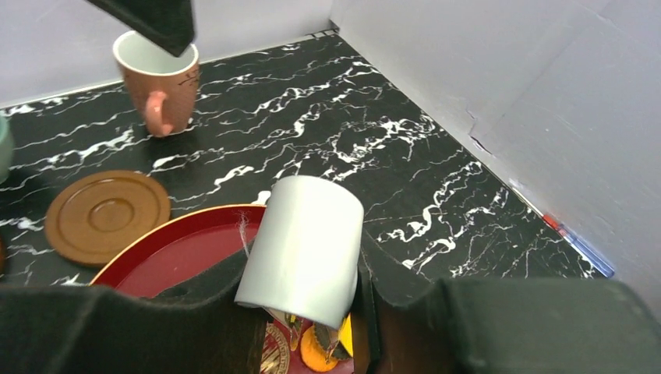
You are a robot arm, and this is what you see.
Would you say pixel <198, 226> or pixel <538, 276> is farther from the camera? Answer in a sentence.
Pixel <538, 276> is the farther one.
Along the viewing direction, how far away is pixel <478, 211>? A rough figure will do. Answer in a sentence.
I'd estimate 49 centimeters.
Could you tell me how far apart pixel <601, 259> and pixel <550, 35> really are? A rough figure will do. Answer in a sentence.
That's roughly 33 centimeters.
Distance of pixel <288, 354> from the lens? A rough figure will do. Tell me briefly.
31 centimeters, roughly.
